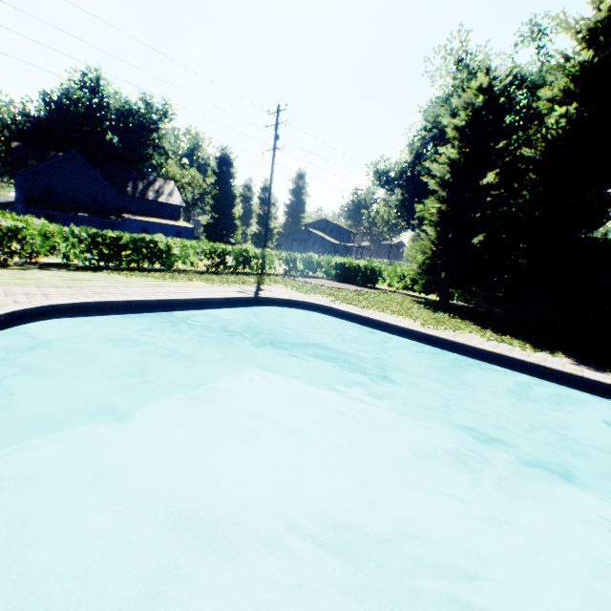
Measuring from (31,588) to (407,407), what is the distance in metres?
9.36

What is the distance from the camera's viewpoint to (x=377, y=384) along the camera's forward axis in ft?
35.9

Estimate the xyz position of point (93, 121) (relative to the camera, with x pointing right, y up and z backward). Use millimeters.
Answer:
(-37612, 32541, -54094)

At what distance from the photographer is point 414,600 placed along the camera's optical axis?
4309 millimetres

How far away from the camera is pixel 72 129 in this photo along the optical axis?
53312 millimetres

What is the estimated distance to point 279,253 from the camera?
23.8m

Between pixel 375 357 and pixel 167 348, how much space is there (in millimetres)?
7128

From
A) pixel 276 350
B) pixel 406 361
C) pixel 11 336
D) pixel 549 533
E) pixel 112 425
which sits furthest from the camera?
pixel 276 350

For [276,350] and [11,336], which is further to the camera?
[276,350]

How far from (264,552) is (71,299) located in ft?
25.7

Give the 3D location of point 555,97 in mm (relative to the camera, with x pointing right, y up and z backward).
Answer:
(10719, 8916, -13117)

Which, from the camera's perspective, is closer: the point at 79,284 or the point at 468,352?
the point at 468,352

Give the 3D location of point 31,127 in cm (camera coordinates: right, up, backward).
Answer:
(-4267, 2777, -4766)

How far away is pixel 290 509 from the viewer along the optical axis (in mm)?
5719

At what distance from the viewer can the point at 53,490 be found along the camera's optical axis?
570cm

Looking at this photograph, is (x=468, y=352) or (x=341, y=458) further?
(x=468, y=352)

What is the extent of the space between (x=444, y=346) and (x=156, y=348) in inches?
356

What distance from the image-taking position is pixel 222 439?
7.70m

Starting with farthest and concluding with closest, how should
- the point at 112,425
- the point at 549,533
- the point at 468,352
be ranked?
the point at 468,352 > the point at 112,425 > the point at 549,533

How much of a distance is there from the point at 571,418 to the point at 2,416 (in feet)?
42.7

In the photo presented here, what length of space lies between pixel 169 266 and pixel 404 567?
16494mm

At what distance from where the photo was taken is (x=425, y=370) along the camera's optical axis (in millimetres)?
9734

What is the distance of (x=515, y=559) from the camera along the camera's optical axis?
200 inches
